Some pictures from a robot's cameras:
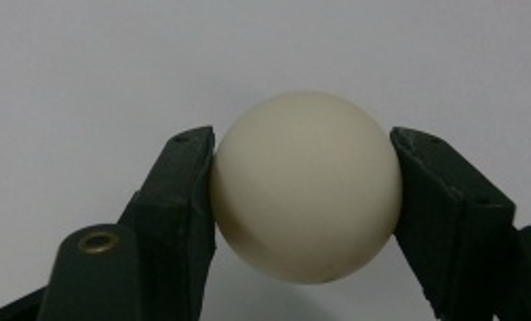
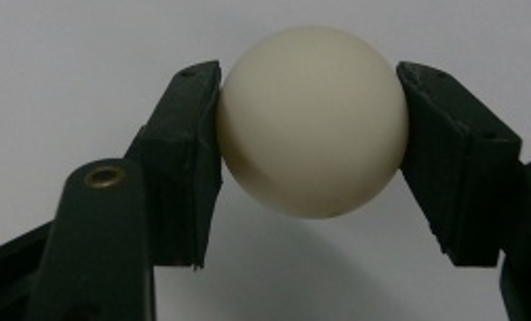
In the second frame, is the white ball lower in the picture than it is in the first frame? No
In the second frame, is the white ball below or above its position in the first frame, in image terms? Above
